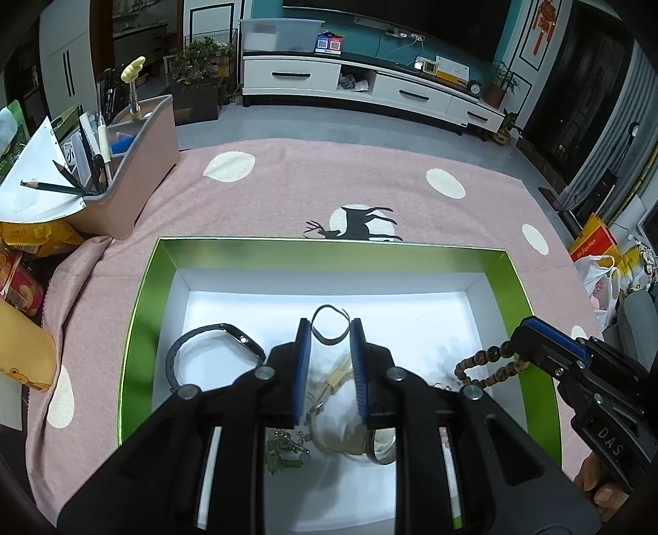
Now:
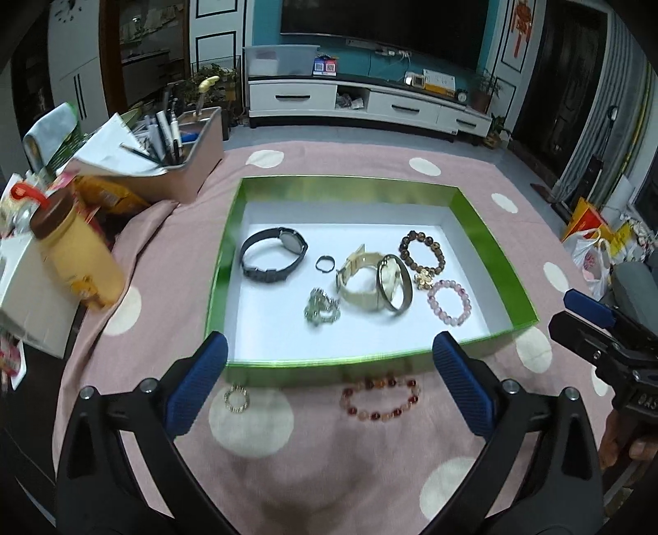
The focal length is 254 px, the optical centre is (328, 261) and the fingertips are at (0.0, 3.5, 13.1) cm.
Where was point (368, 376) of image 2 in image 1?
out of view
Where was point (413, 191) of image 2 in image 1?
[437, 255]
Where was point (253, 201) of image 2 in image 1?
[185, 266]
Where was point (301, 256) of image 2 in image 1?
[257, 366]
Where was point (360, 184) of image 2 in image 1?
[350, 247]
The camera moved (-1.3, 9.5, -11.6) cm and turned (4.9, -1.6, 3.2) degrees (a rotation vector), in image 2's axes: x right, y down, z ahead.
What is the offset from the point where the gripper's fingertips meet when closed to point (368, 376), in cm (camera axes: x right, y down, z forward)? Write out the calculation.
Same point in image 1: out of view, so can't triangulate
Estimated depth: about 18.3 cm
Right of the camera: about 3.1 cm
Down from the camera: about 9.1 cm
Offset = (right, down, depth) - fingertips = (3.1, 9.1, 18.3) - (0.0, 3.5, 13.1) = (3.1, 5.6, 5.2) cm
Between the fingers? no
